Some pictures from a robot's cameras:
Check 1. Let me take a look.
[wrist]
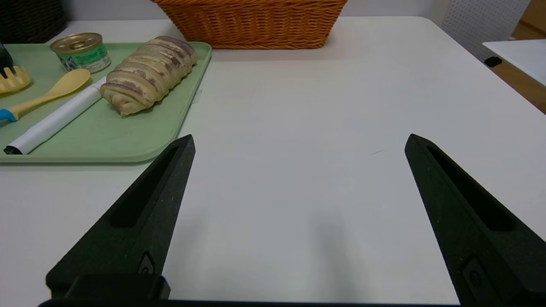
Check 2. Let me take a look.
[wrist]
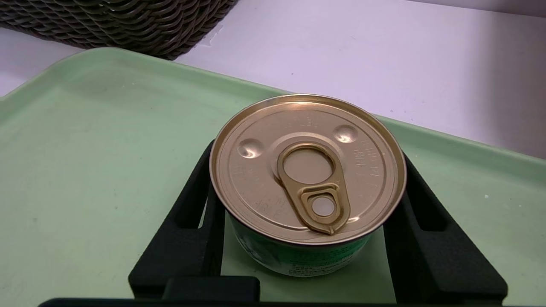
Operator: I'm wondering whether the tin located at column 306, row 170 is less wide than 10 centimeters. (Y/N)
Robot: Y
